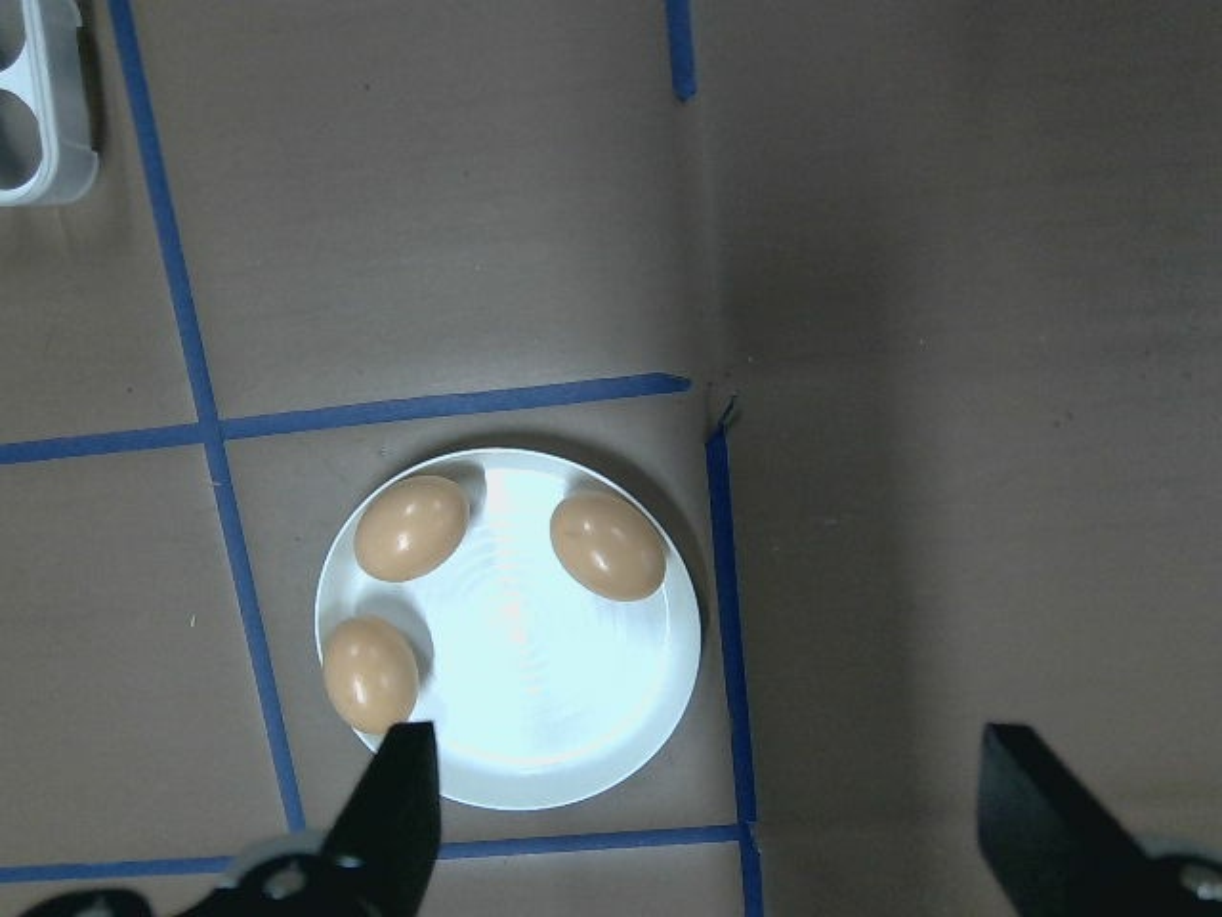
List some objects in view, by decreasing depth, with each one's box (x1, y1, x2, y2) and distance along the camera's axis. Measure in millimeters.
1. white plate: [315, 449, 701, 810]; 435 mm
2. brown egg: [323, 617, 420, 736]; 403 mm
3. brown egg: [353, 476, 470, 583]; 387 mm
4. brown egg: [550, 493, 666, 602]; 384 mm
5. white plastic tray: [0, 0, 97, 206]; 364 mm

